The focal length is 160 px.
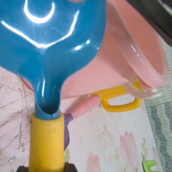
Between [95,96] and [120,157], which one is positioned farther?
[120,157]

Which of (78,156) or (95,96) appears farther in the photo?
(95,96)

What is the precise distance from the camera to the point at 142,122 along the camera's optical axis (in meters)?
0.701

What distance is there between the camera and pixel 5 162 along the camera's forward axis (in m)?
0.205

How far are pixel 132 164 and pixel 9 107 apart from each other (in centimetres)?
41.0

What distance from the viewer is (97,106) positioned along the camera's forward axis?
0.454 meters

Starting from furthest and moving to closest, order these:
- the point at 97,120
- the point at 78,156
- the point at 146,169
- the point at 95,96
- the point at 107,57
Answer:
the point at 146,169
the point at 97,120
the point at 95,96
the point at 78,156
the point at 107,57

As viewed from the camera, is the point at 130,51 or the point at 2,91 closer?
the point at 130,51

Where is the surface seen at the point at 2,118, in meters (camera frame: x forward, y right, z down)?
(0.217, -0.120, 0.044)

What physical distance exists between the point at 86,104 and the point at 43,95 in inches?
11.50

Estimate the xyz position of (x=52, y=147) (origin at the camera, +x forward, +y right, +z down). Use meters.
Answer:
(0.077, -0.017, 0.027)

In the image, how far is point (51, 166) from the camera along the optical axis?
76mm

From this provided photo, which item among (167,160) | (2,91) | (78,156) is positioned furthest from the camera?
(167,160)

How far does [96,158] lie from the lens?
38.0cm

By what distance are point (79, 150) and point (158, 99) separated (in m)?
0.615

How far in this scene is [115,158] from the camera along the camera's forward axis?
1.475 ft

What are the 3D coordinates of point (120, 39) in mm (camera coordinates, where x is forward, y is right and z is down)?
(153, 28, -38)

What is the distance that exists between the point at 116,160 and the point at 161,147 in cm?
42.7

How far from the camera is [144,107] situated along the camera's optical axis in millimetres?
778

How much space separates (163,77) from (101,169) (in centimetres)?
25.8

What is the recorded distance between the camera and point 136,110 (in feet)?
2.273

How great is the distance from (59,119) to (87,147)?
30.7cm

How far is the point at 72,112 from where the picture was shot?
338 millimetres
